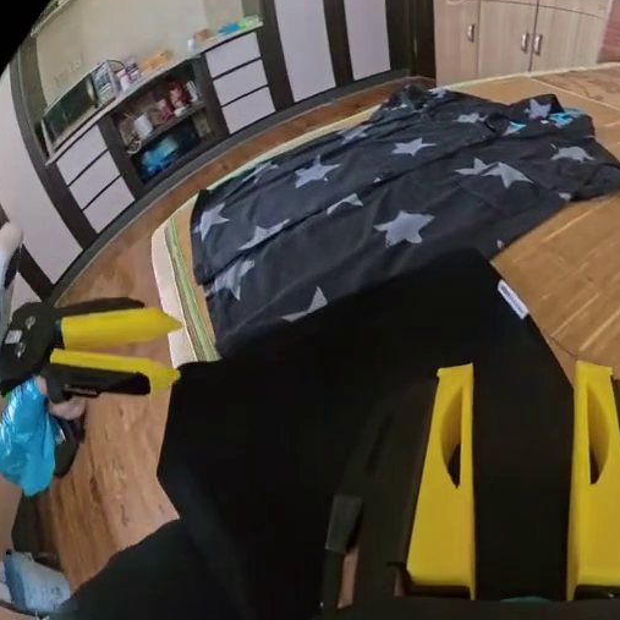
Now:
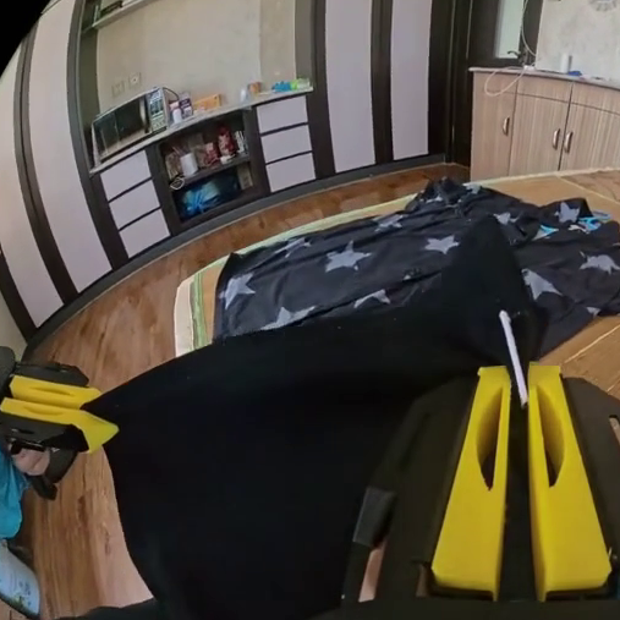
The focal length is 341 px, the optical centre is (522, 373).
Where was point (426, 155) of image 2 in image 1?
[388, 72]
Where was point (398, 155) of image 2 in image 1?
[358, 75]
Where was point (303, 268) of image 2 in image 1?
[273, 188]
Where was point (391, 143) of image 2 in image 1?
[350, 64]
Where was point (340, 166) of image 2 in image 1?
[299, 96]
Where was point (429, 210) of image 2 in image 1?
[395, 118]
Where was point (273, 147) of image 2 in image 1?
[227, 89]
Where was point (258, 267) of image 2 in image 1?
[229, 196]
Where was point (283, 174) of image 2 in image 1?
[240, 114]
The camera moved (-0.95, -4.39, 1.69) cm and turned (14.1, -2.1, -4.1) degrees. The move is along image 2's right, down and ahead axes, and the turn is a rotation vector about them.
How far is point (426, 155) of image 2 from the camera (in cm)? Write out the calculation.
In image 1: (388, 72)
Lens distortion: too large to triangulate
Depth ~ 292.2 cm
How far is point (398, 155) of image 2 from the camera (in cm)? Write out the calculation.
In image 1: (358, 75)
Lens distortion: too large to triangulate
Depth ~ 273.0 cm
